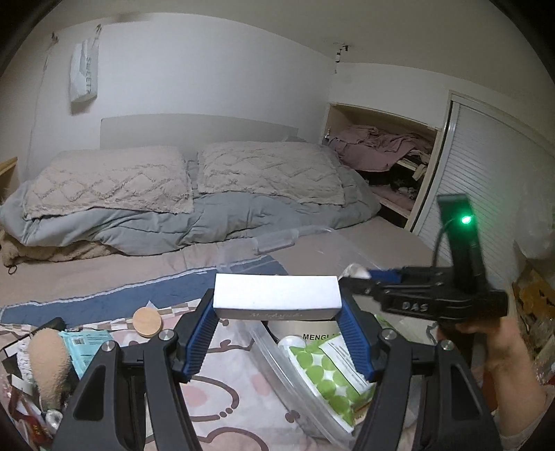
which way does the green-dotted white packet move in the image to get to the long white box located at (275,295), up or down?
up
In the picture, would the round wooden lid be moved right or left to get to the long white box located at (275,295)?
right
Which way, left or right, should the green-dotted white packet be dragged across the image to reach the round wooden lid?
left
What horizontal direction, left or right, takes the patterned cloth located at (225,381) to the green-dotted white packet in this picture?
right
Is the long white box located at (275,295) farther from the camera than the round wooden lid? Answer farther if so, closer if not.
closer
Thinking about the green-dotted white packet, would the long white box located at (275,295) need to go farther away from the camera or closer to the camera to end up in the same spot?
farther
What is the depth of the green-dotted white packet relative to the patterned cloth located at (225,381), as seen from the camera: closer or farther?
closer
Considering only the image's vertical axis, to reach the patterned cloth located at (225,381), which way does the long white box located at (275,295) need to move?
down
